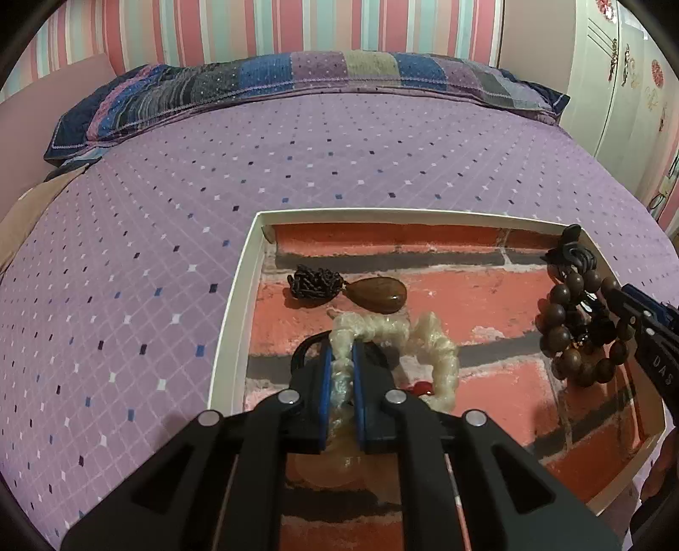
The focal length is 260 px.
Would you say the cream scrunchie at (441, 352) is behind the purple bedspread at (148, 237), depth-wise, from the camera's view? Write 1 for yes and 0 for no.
0
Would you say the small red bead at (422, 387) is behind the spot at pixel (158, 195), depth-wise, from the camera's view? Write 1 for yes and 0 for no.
0
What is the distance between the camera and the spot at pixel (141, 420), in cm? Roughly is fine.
Approx. 11 cm.
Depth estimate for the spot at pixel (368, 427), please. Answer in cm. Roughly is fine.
Approx. 7 cm.
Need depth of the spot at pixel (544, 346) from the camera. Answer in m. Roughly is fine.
Approx. 0.14 m.
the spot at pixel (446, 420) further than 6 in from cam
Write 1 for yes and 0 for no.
0
